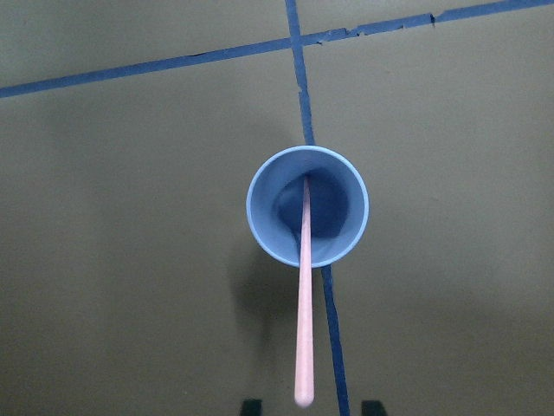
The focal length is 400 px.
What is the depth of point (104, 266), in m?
0.400
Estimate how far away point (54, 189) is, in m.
0.403
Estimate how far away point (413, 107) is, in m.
0.372
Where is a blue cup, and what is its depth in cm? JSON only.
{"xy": [339, 198], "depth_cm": 35.5}
